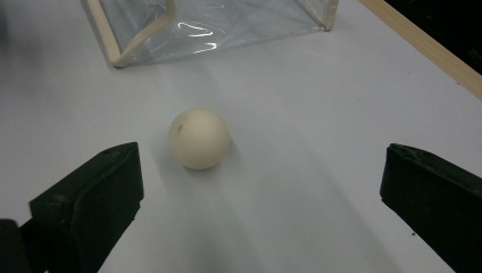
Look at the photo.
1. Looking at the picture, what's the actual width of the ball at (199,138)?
Approximately 4 centimetres.
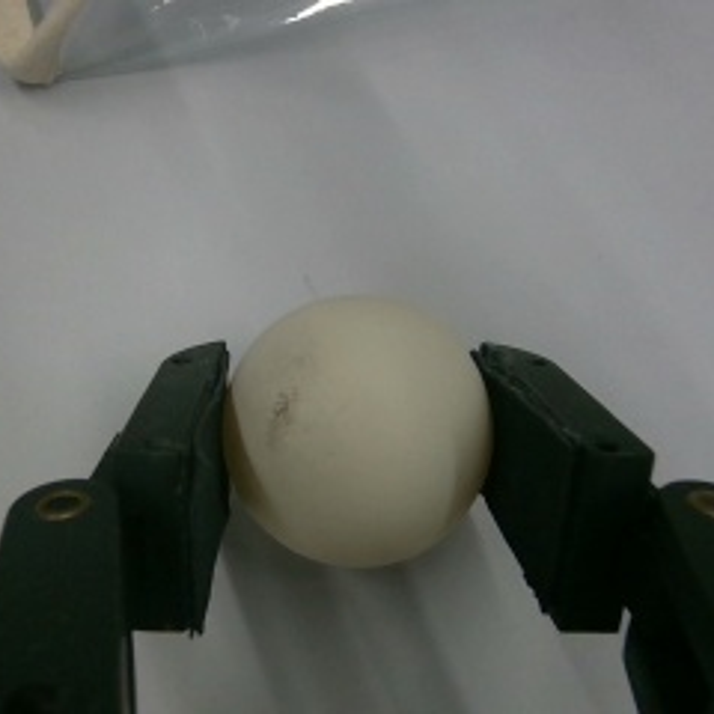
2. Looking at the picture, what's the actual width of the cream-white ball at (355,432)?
Approximately 3 centimetres.
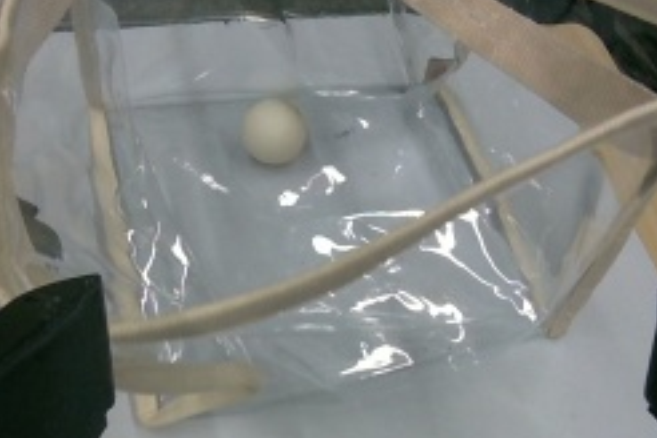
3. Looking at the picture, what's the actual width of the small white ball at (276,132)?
Approximately 4 centimetres.
